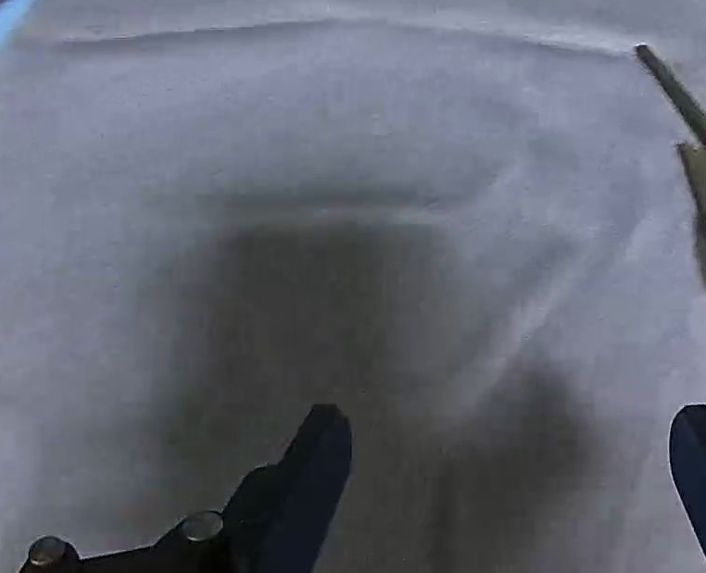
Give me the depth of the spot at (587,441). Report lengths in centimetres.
Close to 16.7 centimetres.

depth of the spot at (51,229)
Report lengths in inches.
8.2 inches from the camera.

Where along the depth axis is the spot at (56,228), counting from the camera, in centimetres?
The depth is 20.8 centimetres.

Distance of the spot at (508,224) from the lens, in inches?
About 7.9 inches from the camera.

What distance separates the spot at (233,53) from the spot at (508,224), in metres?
I'd say 0.147 metres.

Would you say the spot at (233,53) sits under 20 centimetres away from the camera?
No

